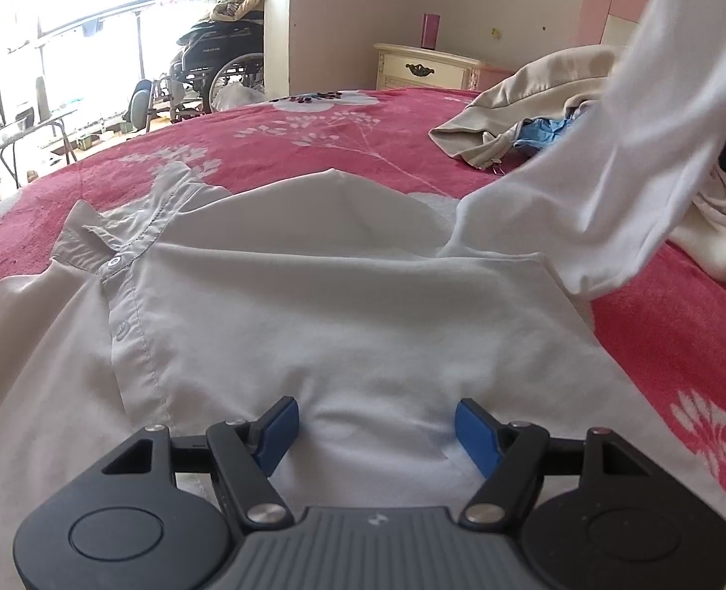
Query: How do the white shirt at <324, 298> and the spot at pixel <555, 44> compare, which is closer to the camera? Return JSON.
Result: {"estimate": "white shirt at <324, 298>"}
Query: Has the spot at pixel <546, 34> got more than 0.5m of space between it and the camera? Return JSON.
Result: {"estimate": true}
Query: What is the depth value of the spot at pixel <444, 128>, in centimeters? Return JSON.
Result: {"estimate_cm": 48.4}
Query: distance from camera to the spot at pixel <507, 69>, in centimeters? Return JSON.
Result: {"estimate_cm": 115.0}
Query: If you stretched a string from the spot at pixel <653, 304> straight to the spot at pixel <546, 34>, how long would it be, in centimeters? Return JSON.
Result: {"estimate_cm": 154.3}
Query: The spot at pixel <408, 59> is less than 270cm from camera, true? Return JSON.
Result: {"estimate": true}
